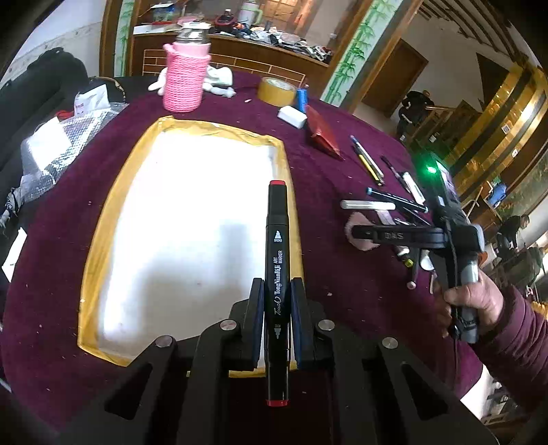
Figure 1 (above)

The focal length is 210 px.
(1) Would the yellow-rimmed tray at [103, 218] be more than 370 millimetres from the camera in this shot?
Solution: Nope.
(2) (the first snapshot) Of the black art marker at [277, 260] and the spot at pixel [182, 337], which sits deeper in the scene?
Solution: The spot at pixel [182, 337].
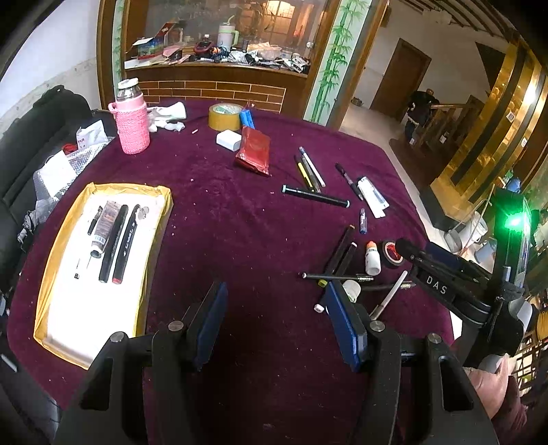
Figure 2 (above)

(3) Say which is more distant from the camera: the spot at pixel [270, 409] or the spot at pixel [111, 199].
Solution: The spot at pixel [111, 199].
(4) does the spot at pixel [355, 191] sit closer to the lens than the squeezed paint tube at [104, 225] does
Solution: Nope.
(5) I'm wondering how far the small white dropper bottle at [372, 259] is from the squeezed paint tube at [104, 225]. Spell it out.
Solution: Four hundred fifty-three millimetres.
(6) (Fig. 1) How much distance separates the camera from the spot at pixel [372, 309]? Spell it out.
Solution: Two hundred thirty-eight millimetres.
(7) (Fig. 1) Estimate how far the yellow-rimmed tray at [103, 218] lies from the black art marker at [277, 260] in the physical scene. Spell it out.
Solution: One hundred seventy-four millimetres.
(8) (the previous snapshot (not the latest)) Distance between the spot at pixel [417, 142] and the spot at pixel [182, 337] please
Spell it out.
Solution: Three thousand six hundred eighty millimetres.
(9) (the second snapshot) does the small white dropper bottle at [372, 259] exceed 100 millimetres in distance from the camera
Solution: Yep.
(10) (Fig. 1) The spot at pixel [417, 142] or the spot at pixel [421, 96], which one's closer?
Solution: The spot at pixel [421, 96].
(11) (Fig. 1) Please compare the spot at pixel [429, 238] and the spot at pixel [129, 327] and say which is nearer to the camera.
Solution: The spot at pixel [129, 327].
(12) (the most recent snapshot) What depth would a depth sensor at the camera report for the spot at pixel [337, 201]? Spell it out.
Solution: Four hundred nineteen millimetres.
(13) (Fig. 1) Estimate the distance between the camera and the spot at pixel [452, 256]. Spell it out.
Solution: One hundred forty-seven millimetres.
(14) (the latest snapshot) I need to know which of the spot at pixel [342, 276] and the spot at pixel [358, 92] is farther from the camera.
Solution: The spot at pixel [358, 92].
